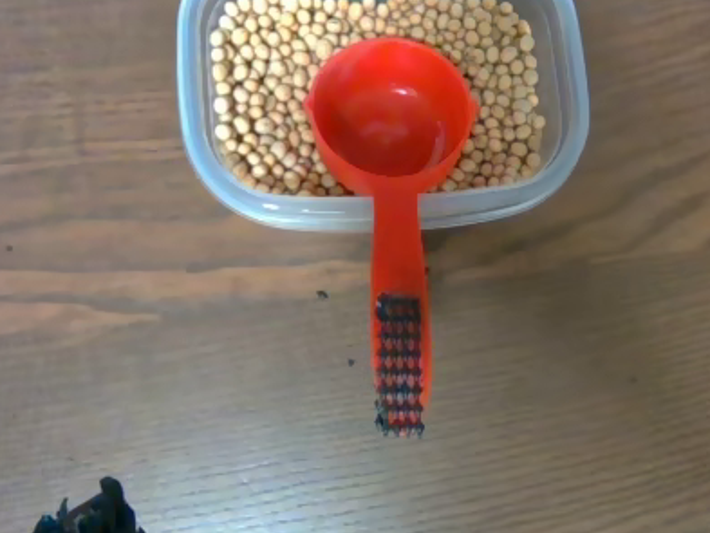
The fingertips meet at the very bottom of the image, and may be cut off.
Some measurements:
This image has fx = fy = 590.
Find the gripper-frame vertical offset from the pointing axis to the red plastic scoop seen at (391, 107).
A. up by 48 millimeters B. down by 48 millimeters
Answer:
A.
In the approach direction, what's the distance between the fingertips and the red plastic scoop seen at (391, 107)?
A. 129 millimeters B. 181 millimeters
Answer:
B.
